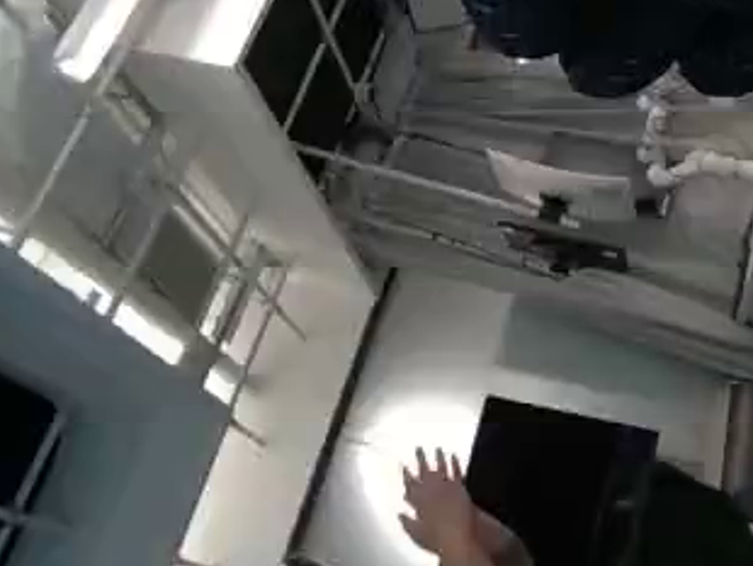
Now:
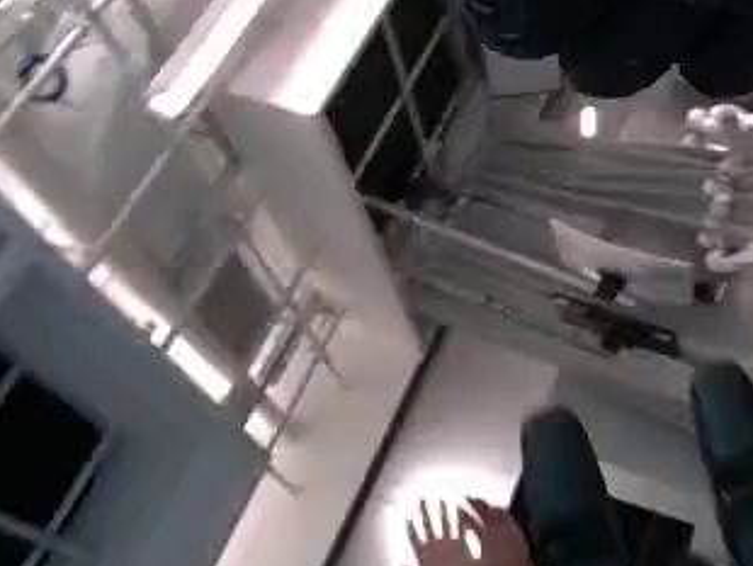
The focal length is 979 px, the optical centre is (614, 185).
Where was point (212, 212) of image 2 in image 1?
[141, 174]
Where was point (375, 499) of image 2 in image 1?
[344, 442]
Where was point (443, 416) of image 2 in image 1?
[404, 355]
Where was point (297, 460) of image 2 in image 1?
[261, 413]
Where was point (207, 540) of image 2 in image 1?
[178, 499]
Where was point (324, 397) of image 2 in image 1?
[281, 348]
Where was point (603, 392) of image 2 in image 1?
[559, 314]
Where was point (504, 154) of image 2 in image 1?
[435, 89]
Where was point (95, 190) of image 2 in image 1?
[14, 163]
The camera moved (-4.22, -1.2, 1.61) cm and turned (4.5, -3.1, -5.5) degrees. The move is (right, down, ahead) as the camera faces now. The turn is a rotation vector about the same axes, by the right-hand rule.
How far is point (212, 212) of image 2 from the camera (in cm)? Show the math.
Same point in image 1: (141, 174)
Lens distortion: small
Without the rotation = (141, 174) rotated by (-4.5, 3.1, 5.5) degrees = (204, 208)
Disparity in x = 204 - 212 = -8 px, too small to triangulate
Depth by eye ≈ 371.8 cm
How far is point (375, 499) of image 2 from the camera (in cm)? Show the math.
Same point in image 1: (344, 442)
Lens distortion: small
Without the rotation = (344, 442) rotated by (-4.5, 3.1, 5.5) degrees = (368, 497)
Disparity in x = 368 - 375 = -7 px, too small to triangulate
Depth by eye ≈ 456.3 cm
